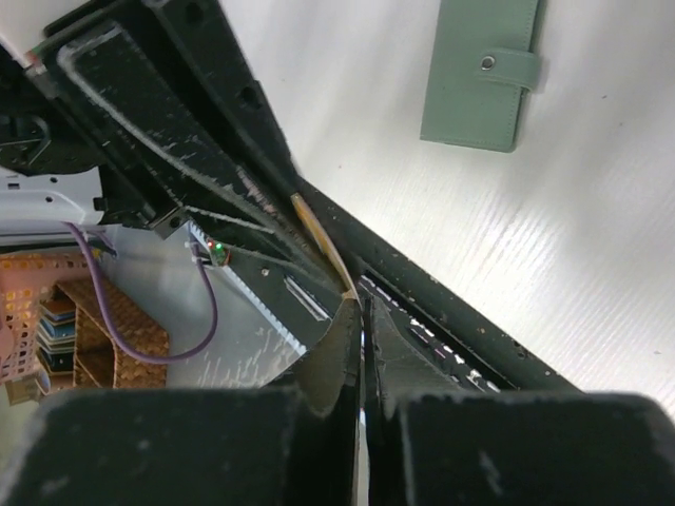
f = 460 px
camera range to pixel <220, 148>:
17.2cm.
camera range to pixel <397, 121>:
38.7cm.
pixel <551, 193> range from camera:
30.2cm.
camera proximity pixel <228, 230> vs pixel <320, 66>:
Pixel <228, 230>.
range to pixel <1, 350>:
81.2cm.
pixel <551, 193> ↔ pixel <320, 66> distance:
25.8cm.
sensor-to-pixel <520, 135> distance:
31.4cm.
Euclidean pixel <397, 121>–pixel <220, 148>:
24.7cm.
